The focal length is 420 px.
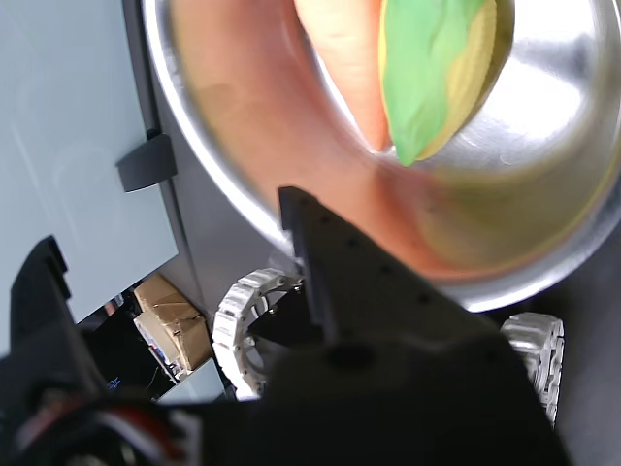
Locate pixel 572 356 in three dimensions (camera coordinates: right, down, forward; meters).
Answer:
(0.189, 0.084, 0.227)

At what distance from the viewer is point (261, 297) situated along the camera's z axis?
0.360m

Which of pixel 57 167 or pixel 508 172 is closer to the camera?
pixel 508 172

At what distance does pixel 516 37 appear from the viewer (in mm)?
156

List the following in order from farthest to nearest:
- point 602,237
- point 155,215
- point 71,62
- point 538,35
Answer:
point 155,215, point 71,62, point 538,35, point 602,237

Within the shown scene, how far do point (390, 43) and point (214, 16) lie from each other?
0.097m

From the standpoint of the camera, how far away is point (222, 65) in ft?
0.689

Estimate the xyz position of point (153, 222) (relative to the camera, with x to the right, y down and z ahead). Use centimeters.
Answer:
(-18.3, -1.6, 50.0)

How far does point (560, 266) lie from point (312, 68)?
0.607ft

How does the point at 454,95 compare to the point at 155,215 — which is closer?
the point at 454,95

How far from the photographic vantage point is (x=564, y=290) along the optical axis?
0.214 meters

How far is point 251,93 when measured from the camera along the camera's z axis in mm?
223

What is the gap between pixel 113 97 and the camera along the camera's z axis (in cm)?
38.8

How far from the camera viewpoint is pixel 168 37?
187 millimetres

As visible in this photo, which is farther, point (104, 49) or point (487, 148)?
point (104, 49)

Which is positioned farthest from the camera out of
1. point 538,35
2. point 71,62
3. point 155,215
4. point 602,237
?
point 155,215

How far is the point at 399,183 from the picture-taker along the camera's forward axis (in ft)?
0.763

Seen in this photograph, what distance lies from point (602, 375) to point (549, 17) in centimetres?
23.4

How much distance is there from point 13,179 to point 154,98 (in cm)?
17.8

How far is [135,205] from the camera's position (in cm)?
46.5

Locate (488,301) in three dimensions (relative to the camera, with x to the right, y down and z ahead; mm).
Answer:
(66, 23, 134)

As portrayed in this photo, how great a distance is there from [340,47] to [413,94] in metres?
0.043

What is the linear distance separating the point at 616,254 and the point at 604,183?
0.134 metres
